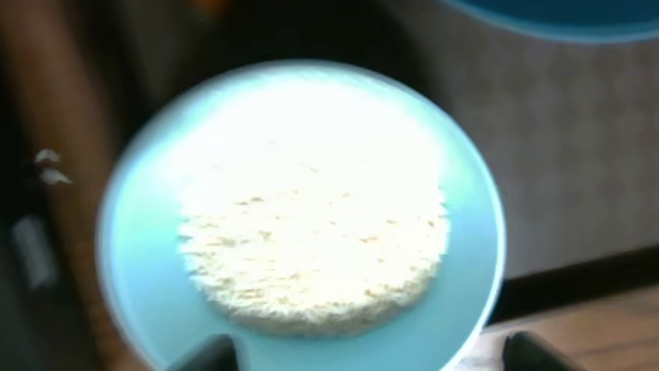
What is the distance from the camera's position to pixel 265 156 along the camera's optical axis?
164 millimetres

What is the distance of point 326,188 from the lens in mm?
169

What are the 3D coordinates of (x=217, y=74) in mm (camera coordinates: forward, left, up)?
(171, 39, 39)

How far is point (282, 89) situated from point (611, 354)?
0.198 metres

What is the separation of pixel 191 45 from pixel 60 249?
90 mm

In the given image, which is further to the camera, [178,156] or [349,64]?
[349,64]

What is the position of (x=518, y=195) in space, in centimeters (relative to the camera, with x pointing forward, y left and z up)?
(18.5, -7.7, -0.4)

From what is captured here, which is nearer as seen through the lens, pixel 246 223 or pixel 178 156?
pixel 178 156

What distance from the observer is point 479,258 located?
15.5cm

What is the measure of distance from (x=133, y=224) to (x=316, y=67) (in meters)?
0.072

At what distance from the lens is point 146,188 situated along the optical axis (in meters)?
0.142

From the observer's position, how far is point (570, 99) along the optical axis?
17.5cm

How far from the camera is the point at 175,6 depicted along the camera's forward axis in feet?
0.539

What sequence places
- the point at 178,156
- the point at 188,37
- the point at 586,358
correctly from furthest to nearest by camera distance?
the point at 586,358 > the point at 188,37 > the point at 178,156

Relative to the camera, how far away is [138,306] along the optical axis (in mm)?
152

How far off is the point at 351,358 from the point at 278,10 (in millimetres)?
127

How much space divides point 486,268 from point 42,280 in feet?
0.492

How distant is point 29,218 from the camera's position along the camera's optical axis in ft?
0.556

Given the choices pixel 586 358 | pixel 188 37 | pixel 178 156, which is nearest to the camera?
pixel 178 156

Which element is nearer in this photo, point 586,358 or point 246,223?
point 246,223

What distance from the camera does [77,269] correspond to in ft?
0.622

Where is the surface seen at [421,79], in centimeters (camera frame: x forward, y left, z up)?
(17.2, -3.4, 3.9)

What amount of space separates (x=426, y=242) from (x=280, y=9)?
0.098 m
